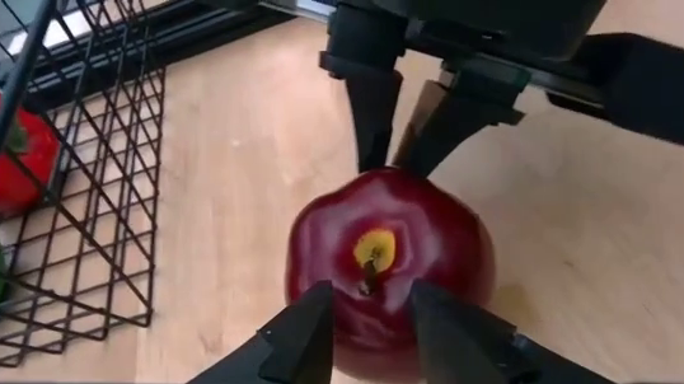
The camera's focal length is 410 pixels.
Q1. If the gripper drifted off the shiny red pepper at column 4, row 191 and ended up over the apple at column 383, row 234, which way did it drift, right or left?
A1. right

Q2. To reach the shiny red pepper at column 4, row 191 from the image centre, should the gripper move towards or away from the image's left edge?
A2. towards

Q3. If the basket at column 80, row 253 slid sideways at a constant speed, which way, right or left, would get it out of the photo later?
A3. right

